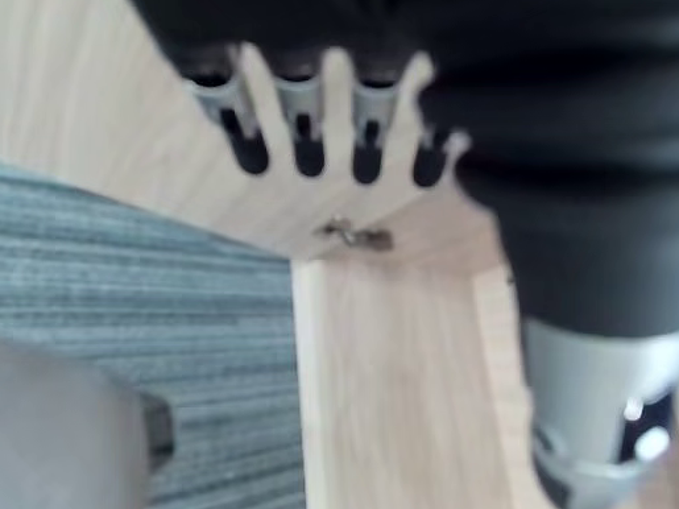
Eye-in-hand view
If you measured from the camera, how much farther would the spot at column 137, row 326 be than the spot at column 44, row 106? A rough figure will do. 0.17 metres
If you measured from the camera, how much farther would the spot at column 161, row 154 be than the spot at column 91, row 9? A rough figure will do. 0.13 metres
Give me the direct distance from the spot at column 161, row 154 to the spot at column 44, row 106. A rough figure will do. 0.08 metres
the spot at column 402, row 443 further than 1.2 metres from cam nope
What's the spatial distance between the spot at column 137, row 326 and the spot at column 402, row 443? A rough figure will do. 0.39 metres
